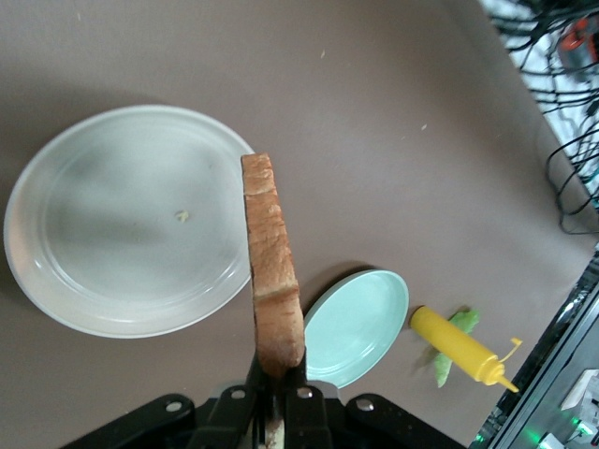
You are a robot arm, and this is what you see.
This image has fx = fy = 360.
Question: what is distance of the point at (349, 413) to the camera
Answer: ~11cm.

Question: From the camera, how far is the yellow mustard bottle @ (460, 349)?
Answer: ~56cm.

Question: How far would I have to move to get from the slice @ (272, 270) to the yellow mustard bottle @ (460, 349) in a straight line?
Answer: ~52cm.

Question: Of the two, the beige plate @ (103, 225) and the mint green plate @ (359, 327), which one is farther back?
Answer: The mint green plate.

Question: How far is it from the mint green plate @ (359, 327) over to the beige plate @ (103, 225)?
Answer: ~39cm.

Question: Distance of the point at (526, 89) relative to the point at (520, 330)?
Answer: ~75cm.

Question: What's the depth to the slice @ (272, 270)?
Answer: ~14cm.

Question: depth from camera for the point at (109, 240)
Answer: ~28cm.

